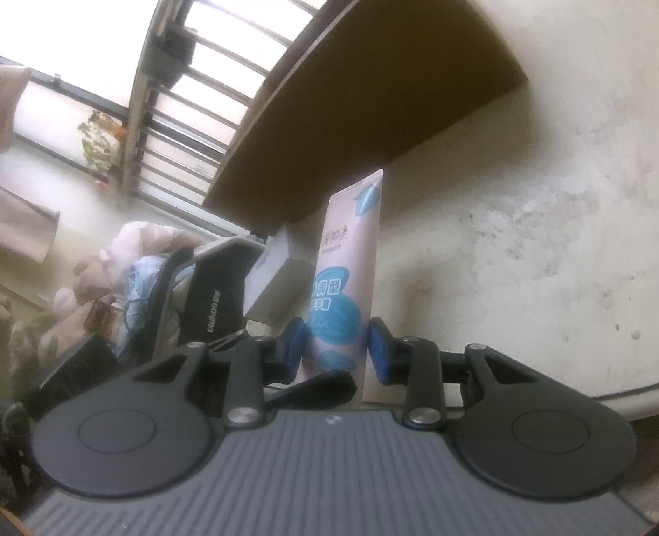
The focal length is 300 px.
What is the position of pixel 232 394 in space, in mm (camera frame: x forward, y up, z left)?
(63, -33, 23)

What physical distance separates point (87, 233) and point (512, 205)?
1.88 m

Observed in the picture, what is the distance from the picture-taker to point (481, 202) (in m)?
0.17

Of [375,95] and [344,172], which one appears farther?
[344,172]

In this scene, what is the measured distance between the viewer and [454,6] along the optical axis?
0.13m

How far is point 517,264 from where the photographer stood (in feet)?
0.45

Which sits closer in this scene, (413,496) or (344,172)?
(413,496)

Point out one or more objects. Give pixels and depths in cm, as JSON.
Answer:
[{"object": "tube", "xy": [350, 264], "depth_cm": 13.5}]

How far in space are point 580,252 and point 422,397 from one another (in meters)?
0.11

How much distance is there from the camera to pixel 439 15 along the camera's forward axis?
13.9 cm

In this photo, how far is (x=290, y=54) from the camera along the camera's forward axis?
46.8cm

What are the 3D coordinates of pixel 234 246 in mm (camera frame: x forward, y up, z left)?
(693, 12, 224)

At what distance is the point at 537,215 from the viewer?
135 mm

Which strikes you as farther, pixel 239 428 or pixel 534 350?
pixel 534 350

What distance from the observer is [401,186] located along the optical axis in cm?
25.1

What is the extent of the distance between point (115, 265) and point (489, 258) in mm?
751

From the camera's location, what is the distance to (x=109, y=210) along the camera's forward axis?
1.48 m

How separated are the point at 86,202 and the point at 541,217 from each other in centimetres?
202.9
